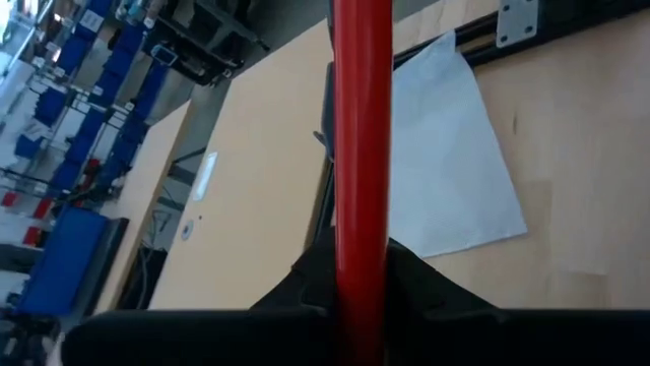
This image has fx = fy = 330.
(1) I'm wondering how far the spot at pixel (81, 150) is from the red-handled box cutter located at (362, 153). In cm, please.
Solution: Best guess: 486.7 cm.
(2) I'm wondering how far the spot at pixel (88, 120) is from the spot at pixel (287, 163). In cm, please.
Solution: Best guess: 430.5 cm.
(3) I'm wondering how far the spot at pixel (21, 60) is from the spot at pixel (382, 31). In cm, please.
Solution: Best guess: 536.0 cm.
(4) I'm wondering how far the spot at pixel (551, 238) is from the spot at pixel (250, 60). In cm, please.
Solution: Best guess: 322.5 cm.
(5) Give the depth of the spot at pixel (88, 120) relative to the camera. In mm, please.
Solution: It's roughly 3976 mm from the lens.
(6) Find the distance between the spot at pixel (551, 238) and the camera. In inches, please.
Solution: Somewhere near 13.7 in.
